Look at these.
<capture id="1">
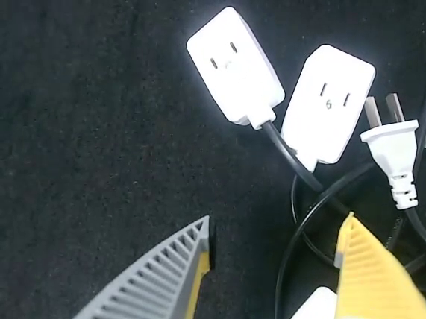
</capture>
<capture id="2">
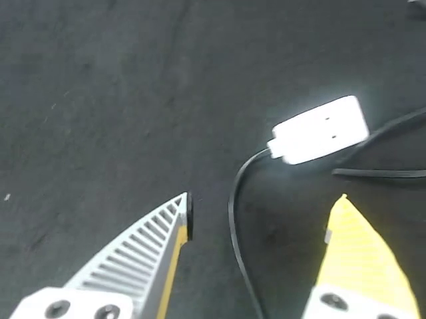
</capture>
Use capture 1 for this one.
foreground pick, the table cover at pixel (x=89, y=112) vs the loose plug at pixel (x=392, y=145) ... loose plug
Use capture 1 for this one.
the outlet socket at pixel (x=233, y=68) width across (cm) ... 3.1
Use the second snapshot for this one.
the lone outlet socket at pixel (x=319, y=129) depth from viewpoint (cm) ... 18.3
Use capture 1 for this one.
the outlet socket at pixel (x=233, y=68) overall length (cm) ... 5.4
